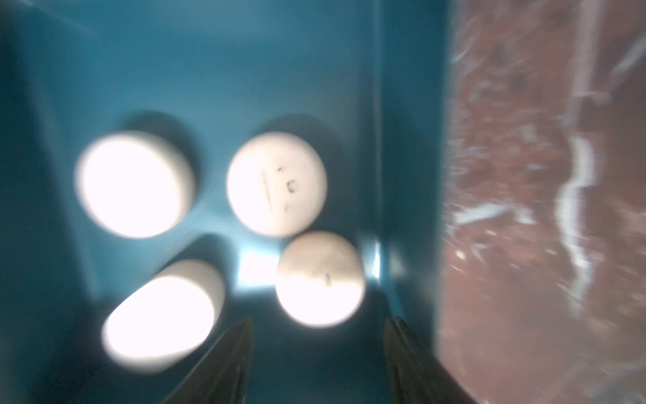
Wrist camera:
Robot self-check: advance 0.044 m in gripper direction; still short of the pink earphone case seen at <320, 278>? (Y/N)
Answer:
N
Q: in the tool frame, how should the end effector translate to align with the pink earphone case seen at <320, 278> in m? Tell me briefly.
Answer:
0.001 m right and 0.000 m up.
